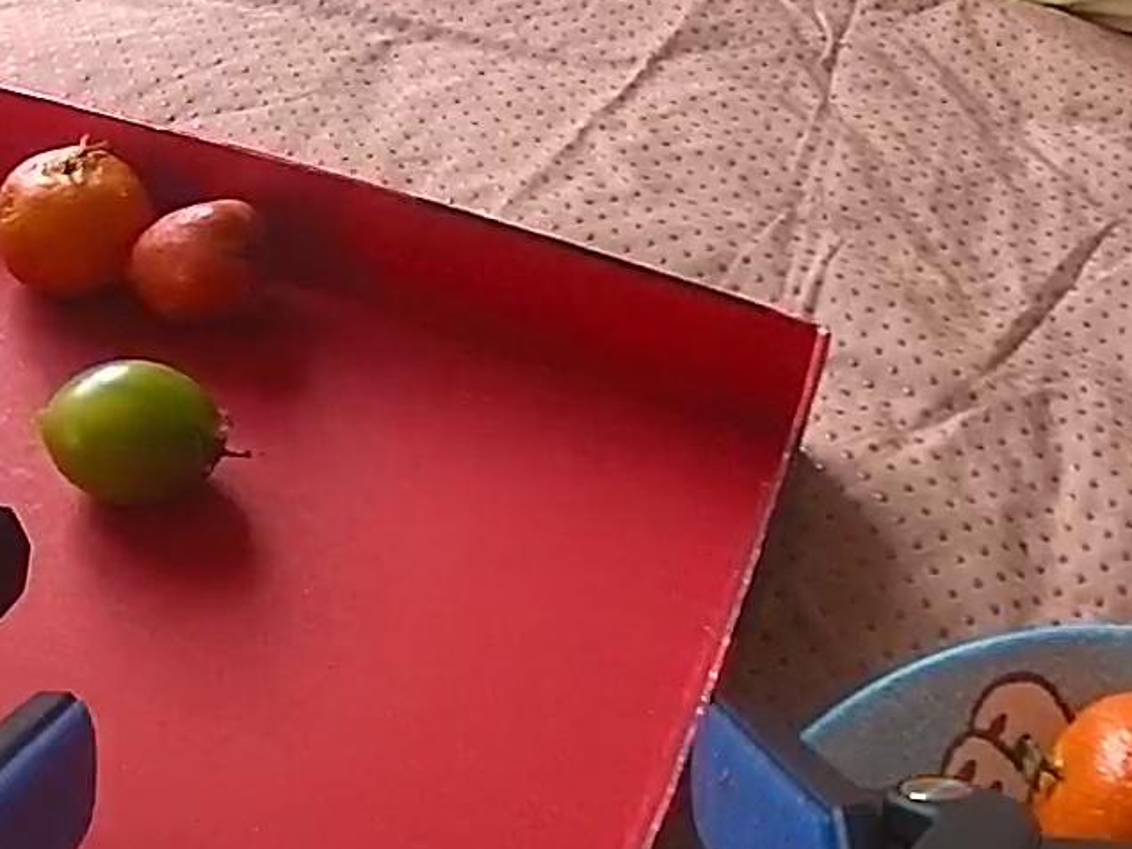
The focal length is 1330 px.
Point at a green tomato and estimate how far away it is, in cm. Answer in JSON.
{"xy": [127, 429], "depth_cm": 25.6}
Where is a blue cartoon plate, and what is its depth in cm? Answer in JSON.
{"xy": [978, 711], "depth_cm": 22.2}
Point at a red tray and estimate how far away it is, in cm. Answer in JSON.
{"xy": [394, 687], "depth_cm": 24.0}
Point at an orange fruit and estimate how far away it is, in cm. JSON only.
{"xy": [1125, 768], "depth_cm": 19.3}
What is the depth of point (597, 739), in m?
0.232
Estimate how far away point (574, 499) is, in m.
0.273
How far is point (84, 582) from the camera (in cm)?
25.6
